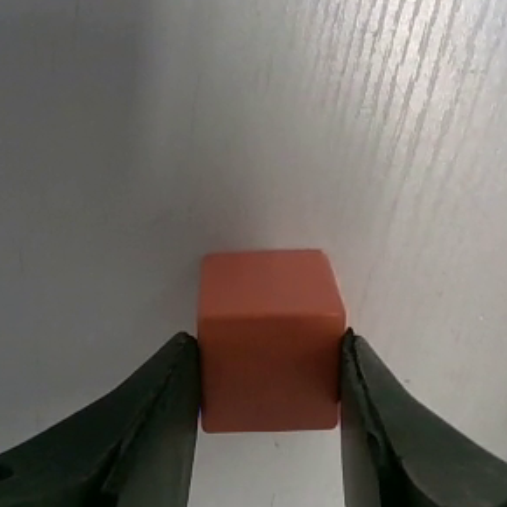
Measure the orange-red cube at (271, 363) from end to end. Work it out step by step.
Physical size ≈ 4.1 cm
Edge pixels: (271, 250), (271, 430)
Size in pixels = 430 - 250 = 180 px
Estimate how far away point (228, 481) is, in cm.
19.1
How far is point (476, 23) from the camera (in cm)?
14.6
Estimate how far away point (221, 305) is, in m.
0.139
